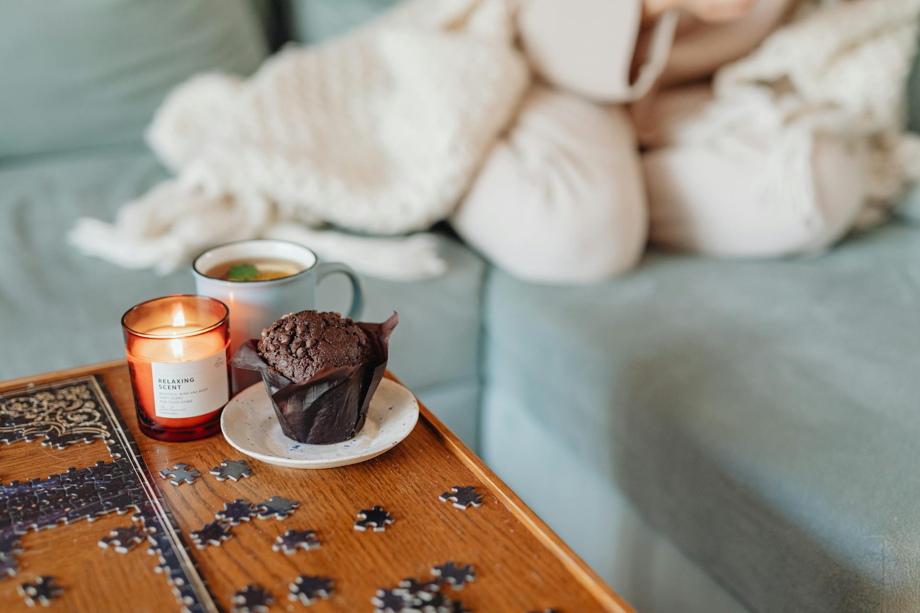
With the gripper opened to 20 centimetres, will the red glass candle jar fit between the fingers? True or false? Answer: true
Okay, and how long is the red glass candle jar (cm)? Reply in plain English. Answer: Measured end to end, the red glass candle jar is approximately 10.8 centimetres.
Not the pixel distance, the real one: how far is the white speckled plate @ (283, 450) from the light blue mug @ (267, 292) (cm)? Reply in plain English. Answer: The straight-line distance between the white speckled plate @ (283, 450) and the light blue mug @ (267, 292) is 13.4 centimetres.
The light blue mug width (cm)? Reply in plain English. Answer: To fit around the light blue mug, the fingers should spread 12.8 centimetres.
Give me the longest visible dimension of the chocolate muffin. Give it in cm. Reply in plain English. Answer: Physically, the chocolate muffin is about 8.3 centimetres in length.
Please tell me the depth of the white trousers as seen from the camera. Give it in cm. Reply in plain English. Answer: The white trousers is at a depth of 135.0 centimetres.
